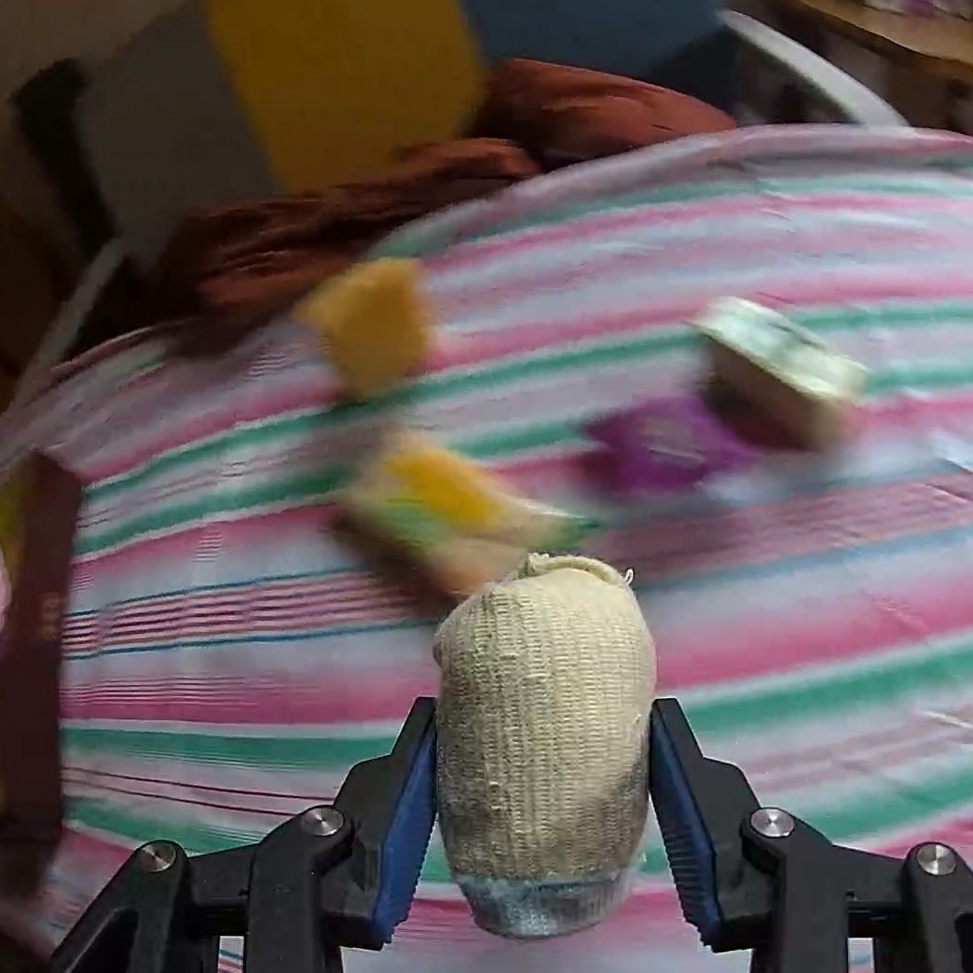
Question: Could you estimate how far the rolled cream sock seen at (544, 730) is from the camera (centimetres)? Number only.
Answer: 9.0

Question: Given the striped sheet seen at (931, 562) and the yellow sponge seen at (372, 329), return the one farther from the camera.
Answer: yellow sponge

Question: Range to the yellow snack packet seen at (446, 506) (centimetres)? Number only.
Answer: 22.4

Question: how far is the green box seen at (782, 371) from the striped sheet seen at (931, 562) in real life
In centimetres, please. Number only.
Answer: 9.7

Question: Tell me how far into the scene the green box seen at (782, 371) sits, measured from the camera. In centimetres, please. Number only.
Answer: 20.7

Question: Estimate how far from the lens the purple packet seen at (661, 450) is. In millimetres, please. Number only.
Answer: 205

